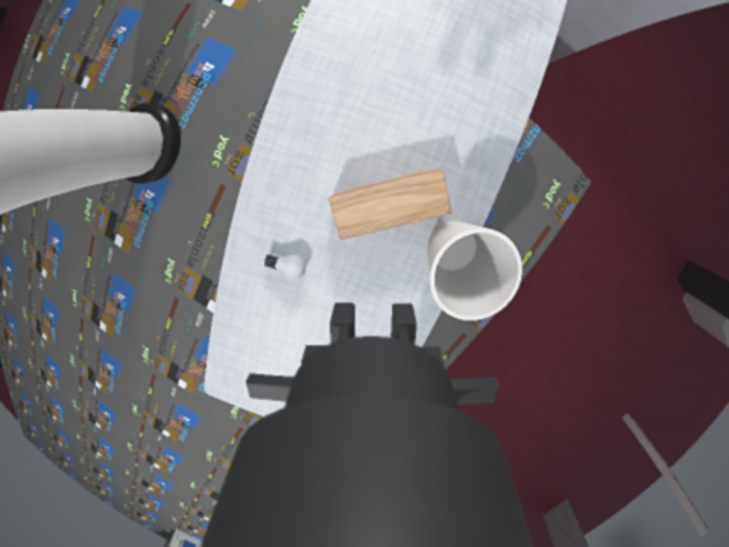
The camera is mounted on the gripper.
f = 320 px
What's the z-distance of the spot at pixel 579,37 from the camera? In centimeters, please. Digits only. 43.2
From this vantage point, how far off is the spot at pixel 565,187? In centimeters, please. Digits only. 29.6
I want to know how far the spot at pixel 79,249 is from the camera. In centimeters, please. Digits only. 33.2
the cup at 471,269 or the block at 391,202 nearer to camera block
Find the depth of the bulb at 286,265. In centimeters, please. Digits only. 30.9
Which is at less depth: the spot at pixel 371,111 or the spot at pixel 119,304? spot at pixel 371,111
